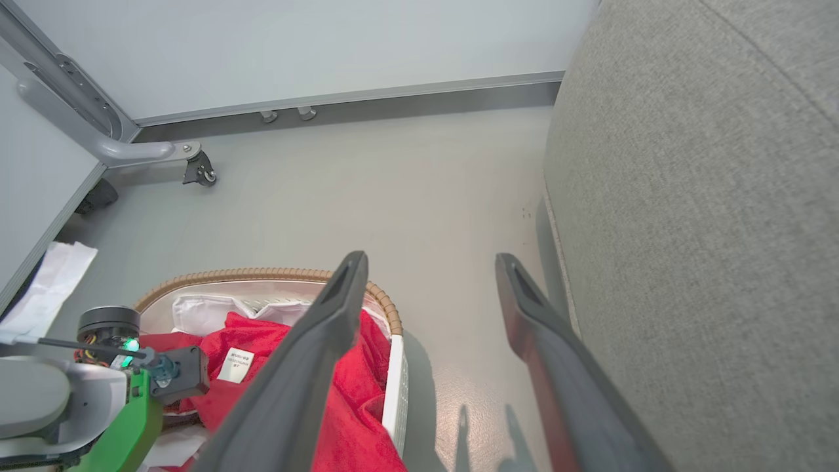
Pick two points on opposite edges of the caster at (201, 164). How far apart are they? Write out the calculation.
Physical size ~ 6.8 cm
Endpoints: (199, 183), (203, 151)
Size in the image = sqrt((203 - 199)**2 + (183 - 151)**2) = 32 px
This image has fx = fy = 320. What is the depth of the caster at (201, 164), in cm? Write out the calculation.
Distance from the camera = focal length * physical size / size in the image = 320 * 6.8 / 32 = 68.0 cm
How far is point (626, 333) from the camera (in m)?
0.19
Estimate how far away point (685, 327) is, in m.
0.14
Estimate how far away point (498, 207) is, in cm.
53.3
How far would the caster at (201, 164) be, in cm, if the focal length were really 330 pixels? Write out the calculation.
Distance from the camera = focal length * physical size / size in the image = 330 * 6.8 / 32 = 70.1 cm
